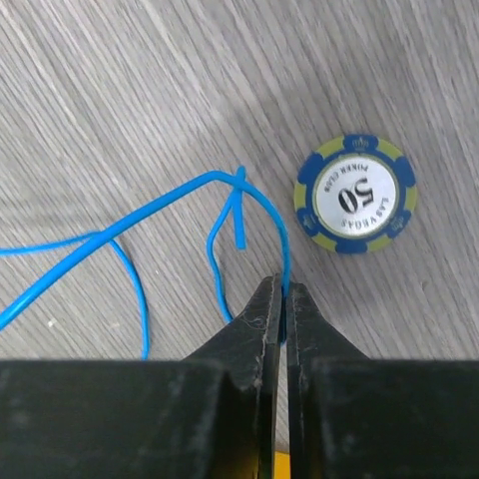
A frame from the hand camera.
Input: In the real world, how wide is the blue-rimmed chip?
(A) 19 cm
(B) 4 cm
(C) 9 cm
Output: (B) 4 cm
